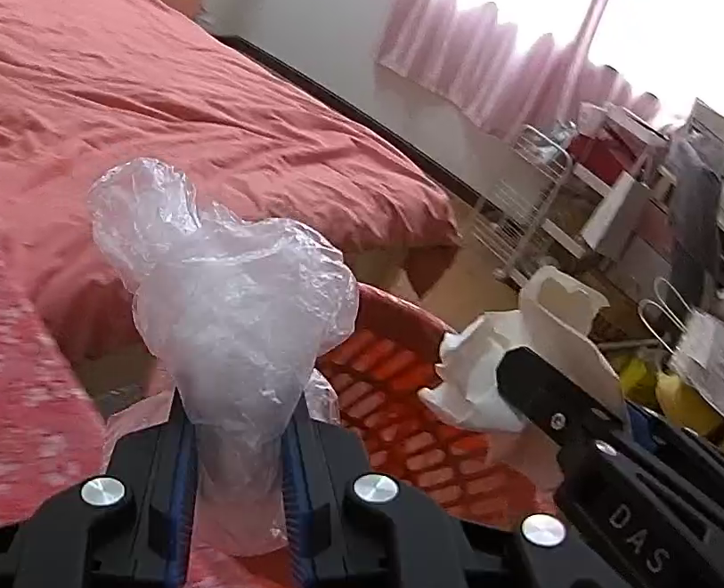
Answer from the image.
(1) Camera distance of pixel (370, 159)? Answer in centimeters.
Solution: ~125.5 cm
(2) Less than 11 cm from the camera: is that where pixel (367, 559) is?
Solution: Yes
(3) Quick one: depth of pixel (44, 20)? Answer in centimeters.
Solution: ~125.6 cm
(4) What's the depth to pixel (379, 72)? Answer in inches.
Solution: ~104.3 in
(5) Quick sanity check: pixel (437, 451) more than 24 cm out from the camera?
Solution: Yes
